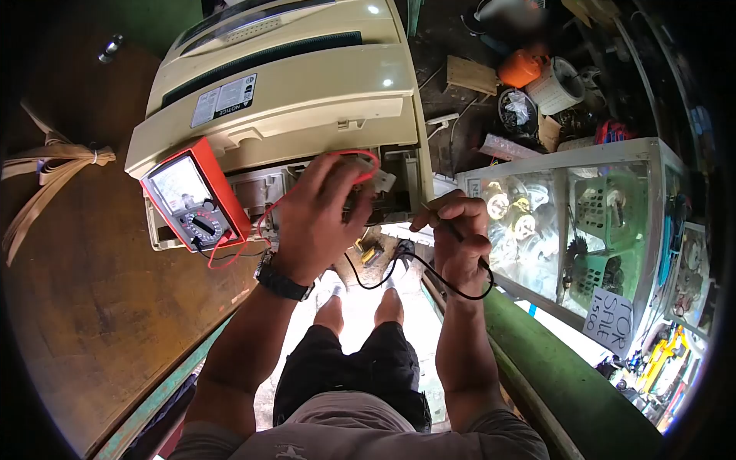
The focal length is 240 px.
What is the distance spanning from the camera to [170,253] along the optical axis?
50.7 centimetres

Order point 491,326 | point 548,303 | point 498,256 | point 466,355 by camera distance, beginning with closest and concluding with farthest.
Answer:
point 466,355, point 548,303, point 491,326, point 498,256

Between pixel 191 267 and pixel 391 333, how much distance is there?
678 millimetres

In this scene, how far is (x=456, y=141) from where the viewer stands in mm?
1116

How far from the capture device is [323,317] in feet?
2.98

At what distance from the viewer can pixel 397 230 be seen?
1.21 m

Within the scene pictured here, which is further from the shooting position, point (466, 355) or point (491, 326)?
point (491, 326)

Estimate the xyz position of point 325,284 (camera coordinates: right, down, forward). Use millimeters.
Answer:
(-220, 285, 1215)

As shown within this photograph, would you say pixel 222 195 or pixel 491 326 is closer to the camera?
pixel 222 195

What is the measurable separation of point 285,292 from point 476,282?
8.33 inches

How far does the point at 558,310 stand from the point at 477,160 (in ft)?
3.31

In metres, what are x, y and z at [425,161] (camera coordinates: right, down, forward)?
(0.076, -0.090, 0.298)

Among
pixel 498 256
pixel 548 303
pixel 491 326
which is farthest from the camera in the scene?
pixel 498 256

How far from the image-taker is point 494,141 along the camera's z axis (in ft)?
2.98

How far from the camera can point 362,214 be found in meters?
0.27

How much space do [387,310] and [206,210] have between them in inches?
30.90

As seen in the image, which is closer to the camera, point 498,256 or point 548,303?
point 548,303

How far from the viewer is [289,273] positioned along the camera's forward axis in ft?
0.81

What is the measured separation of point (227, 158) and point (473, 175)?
3.101ft

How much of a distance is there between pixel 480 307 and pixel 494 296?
0.61 m

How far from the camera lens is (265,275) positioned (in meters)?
0.25

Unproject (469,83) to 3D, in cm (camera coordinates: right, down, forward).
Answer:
(52.2, -74.1, 95.2)

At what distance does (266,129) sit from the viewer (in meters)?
0.25
